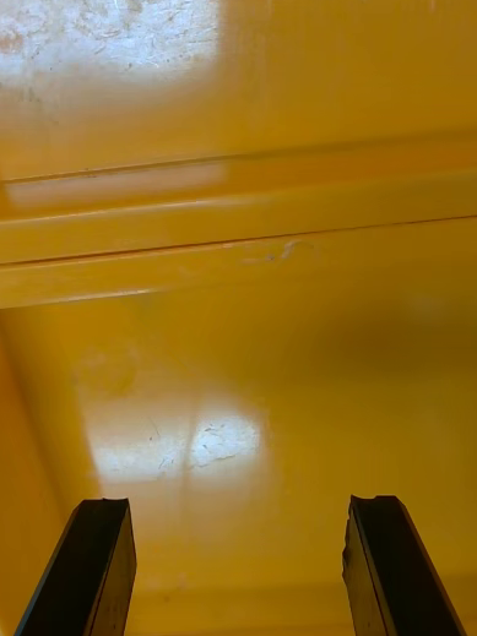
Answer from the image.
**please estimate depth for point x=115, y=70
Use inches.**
Roughly 7.6 in.

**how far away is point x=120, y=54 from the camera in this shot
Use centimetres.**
Close to 19.1 cm.

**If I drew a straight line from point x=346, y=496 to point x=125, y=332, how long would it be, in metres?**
Somewhere around 0.159 m.

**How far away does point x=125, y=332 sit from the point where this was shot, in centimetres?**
About 24.5 cm.

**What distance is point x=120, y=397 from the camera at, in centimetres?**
26.2 cm.

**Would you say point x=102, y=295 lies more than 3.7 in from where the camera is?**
yep

